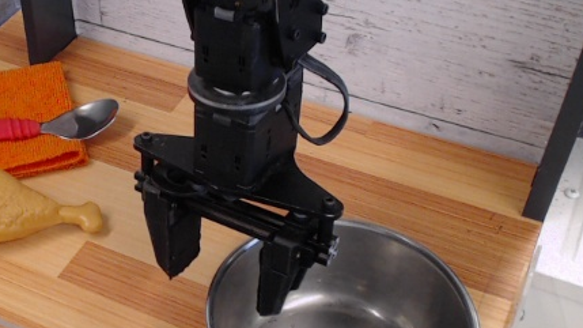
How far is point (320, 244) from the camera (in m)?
0.349
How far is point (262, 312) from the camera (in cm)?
37.8
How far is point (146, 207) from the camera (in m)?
0.383
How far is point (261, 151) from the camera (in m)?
0.346
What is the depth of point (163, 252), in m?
0.394
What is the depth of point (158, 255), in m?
0.398
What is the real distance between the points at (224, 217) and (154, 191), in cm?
3.4
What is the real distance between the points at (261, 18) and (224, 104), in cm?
3.6
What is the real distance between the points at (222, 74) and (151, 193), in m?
0.077
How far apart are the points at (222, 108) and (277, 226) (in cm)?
6.6
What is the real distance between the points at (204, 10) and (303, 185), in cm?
8.8
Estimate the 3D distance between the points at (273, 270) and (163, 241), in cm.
5.9
